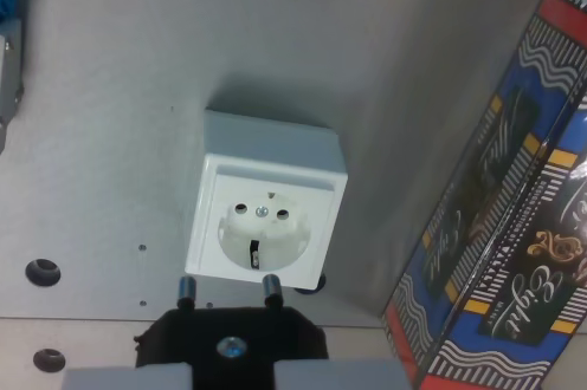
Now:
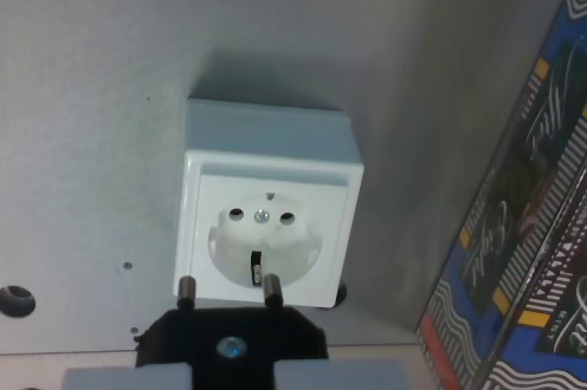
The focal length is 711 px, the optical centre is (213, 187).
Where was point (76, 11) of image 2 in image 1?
[119, 33]
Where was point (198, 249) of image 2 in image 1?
[209, 236]
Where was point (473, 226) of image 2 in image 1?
[434, 230]
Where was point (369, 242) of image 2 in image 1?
[347, 239]
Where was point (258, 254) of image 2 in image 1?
[256, 243]
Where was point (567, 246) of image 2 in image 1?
[505, 249]
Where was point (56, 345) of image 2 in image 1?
[74, 313]
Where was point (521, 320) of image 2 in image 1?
[466, 307]
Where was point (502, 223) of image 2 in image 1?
[456, 229]
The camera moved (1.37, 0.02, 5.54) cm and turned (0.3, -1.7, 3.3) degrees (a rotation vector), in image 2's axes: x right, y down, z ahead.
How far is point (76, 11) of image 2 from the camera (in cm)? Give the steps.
In image 1: (119, 33)
Lens distortion: small
Without the rotation = (119, 33) rotated by (-0.3, 1.7, -3.3) degrees = (132, 42)
Disparity in x = 132 - 76 = 56 px
Pixels from centre = 132 - 213 = -81 px
Depth = (focal length * move right - pixels from centre * move ahead) / disparity = (711 * 1.37 - (-81) * 5.54) / 56 = (974.07 - (-448.74)) / 56 = 1422.81 / 56 = 25.4 cm
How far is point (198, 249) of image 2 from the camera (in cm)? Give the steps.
In image 1: (209, 236)
Lens distortion: small
Without the rotation = (209, 236) rotated by (-0.3, 1.7, -3.3) degrees = (233, 239)
Disparity in x = 233 - 198 = 35 px
Pixels from centre = 233 - 213 = 20 px
Depth = (focal length * move right - pixels from centre * move ahead) / disparity = (711 * 1.37 - 20 * 5.54) / 35 = (974.07 - 110.8) / 35 = 863.27 / 35 = 24.7 cm
